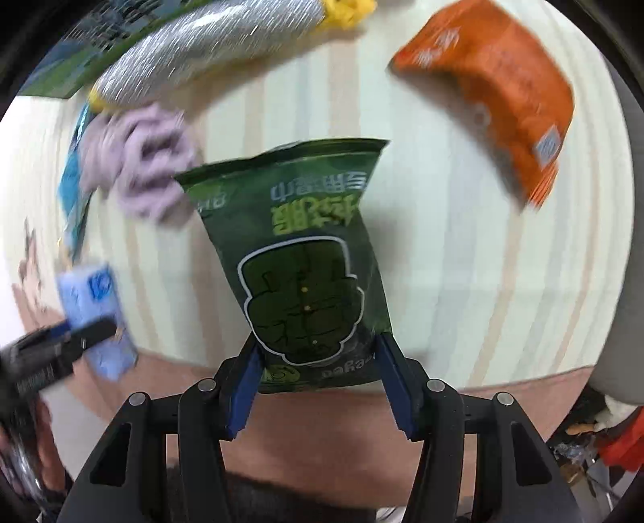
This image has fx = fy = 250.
Camera distance of the spot at (275, 228), in centimetres? Number only. 7.4
Please estimate how far the spot at (382, 337) lies from the spot at (275, 228). I need it in centimetres. Number only. 6.3
Looking at this photo, what's the depth of the spot at (469, 250), in centimetres? Number only. 11.9
How far into the scene is the spot at (511, 298), counting from the camera, in centimetres? Number only. 12.3
Checking: how far is the spot at (382, 337) from my camera right now, in centimetres? Number only. 10.1
In terms of distance to the camera, which is greater: the spot at (327, 318) or the spot at (193, 337)? spot at (193, 337)
What's the depth of the spot at (244, 205) in this frame, in centimetres? Number only. 7.2
